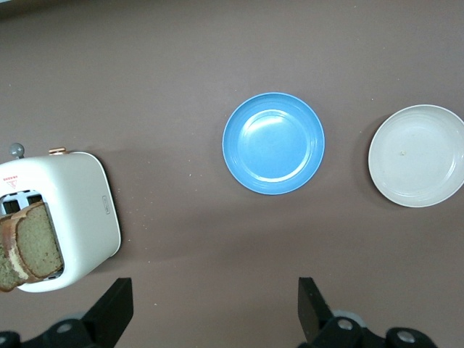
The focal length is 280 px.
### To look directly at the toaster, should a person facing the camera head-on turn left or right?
Right

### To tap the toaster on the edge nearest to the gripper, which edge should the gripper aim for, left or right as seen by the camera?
Right

